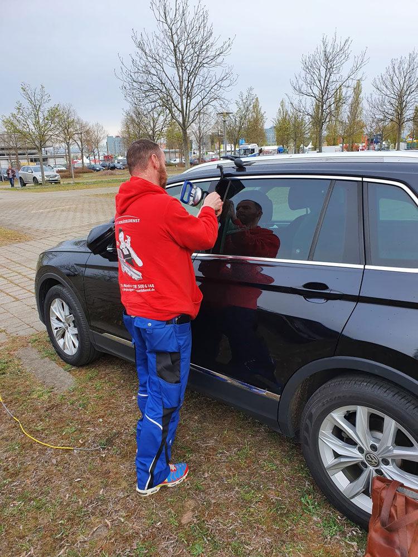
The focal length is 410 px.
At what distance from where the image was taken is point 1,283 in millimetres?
6523

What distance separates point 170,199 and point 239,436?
64.7 inches

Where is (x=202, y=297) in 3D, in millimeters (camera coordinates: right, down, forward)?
(-40, 109, 2344)

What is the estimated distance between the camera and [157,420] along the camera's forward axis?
219cm

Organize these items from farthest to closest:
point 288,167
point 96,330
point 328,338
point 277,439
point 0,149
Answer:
point 0,149 > point 96,330 > point 277,439 > point 288,167 > point 328,338

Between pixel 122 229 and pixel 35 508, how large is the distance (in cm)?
160

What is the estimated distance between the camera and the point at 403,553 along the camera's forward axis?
5.15 ft

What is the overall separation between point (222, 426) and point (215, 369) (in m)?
0.58

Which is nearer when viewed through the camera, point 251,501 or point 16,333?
point 251,501

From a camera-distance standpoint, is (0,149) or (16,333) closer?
(16,333)

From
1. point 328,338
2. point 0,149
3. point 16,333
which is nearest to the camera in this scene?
point 328,338

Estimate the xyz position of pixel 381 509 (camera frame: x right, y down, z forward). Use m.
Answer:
(0.71, 0.95, 1.69)

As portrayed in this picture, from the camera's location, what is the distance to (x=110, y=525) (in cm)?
213

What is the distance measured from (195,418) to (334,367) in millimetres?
1361

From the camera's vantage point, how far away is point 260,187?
2443 mm

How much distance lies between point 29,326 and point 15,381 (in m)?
1.34

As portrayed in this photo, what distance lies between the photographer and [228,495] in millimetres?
2266

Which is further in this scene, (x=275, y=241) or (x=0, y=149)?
(x=0, y=149)

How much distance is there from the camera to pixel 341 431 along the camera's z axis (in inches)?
79.2

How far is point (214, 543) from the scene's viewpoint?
1.99m

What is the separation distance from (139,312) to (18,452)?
143 centimetres

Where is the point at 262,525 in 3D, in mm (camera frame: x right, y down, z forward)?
(267, 1241, 2068)

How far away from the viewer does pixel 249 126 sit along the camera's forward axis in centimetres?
3175
